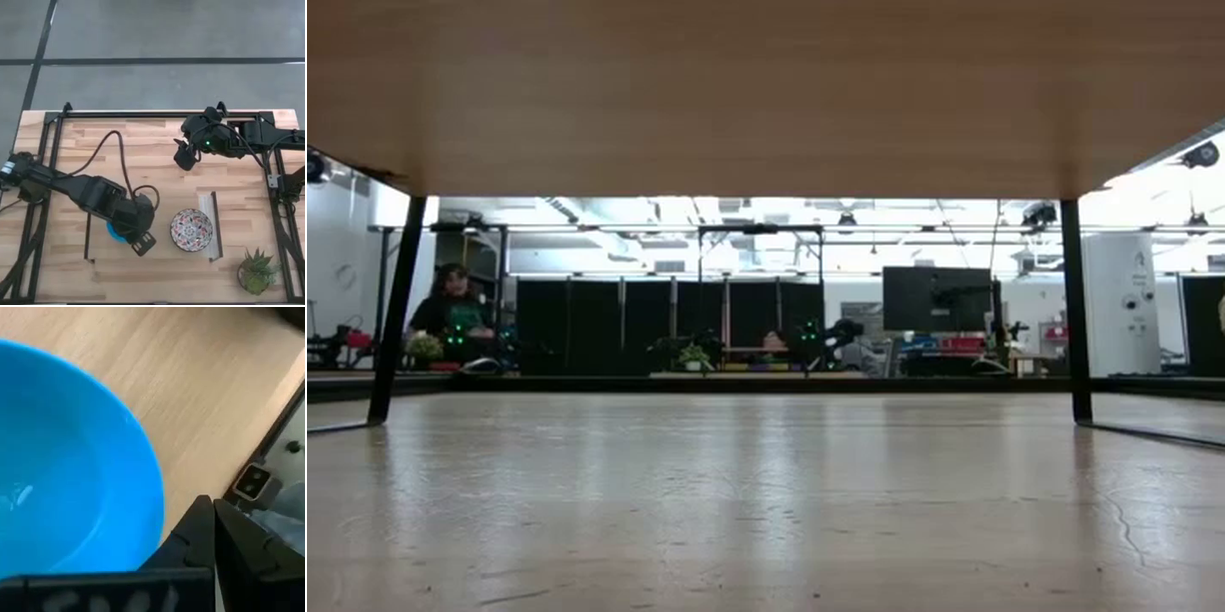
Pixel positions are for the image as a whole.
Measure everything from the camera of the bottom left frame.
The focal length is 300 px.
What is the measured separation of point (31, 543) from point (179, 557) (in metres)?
0.12

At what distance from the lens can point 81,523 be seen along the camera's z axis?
157 millimetres

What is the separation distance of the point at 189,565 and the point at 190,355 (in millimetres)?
147

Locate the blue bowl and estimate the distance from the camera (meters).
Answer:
(8, 474), 0.151 meters

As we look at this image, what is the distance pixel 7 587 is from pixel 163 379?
15.6 cm

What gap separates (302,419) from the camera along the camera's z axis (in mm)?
1244

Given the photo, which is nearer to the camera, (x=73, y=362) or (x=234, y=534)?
(x=234, y=534)

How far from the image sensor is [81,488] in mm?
152

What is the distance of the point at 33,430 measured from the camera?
0.14m

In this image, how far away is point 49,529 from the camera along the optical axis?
0.16 meters

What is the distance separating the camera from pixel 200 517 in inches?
3.36

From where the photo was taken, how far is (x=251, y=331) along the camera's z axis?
0.621 ft

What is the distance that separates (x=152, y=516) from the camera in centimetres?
13.1

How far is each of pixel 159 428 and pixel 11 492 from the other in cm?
8.5

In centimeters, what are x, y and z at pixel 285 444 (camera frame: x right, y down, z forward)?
(56.8, -6.4, 123.0)

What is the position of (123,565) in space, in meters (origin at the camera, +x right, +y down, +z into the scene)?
(-0.012, 0.047, 0.137)

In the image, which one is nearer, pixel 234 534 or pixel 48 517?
pixel 234 534

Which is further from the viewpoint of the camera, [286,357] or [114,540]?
[286,357]
